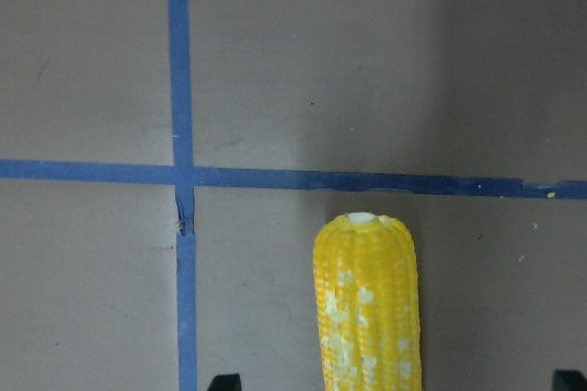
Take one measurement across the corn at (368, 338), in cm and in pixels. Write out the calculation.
Physical span ≈ 4.7 cm
Edges: (320, 340), (418, 336)
Span in pixels = √((418 - 320)² + (340 - 336)²) = 98 px
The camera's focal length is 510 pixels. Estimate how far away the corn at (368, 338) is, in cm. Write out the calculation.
Distance = focal length × physical span / span in pixels = 510 × 4.7 / 98 = 24.5 cm
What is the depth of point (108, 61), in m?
0.249
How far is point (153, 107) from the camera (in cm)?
25.4
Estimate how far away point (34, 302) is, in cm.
27.3
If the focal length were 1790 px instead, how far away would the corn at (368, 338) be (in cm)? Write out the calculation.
Distance = focal length × physical span / span in pixels = 1790 × 4.7 / 98 = 85.8 cm
